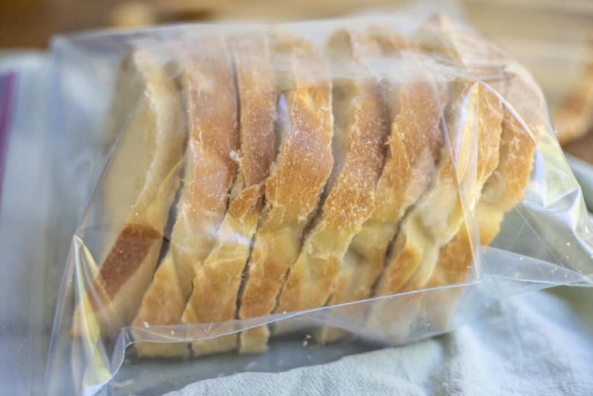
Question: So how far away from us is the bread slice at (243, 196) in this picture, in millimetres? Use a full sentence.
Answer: The photo places the bread slice at (243, 196) at a depth of 263 millimeters.

